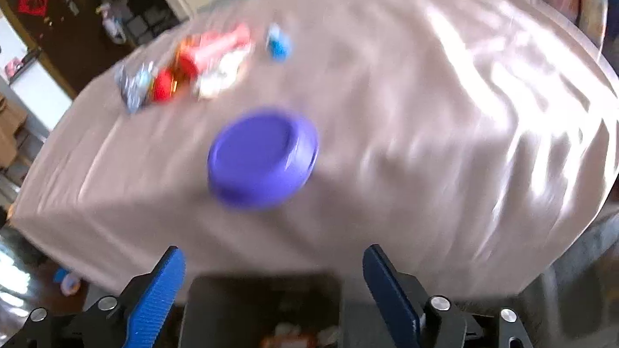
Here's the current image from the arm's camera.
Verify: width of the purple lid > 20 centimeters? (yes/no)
No.
